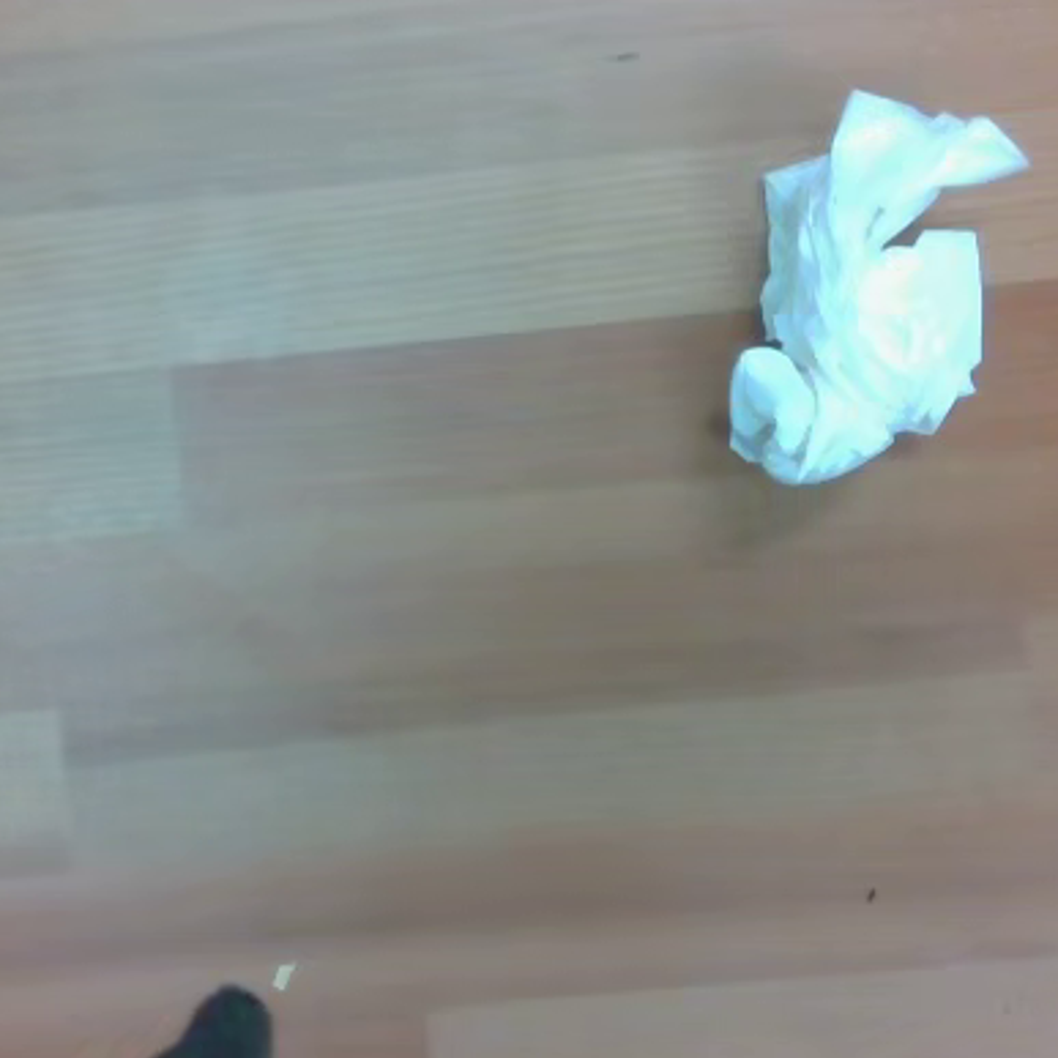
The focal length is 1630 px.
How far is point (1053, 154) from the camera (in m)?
0.472
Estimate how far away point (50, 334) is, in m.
0.473
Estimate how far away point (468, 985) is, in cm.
46.7
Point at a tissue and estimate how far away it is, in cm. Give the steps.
Position in the image: (867, 293)
Edge pixels: (831, 480), (909, 105)
Apparent span = √((909 − 831)² + (480 − 105)²) = 383 px
True span ≈ 9.9 cm
Depth = focal length × true span / apparent span = 1630 × 9.9 / 383 = 42.1 cm
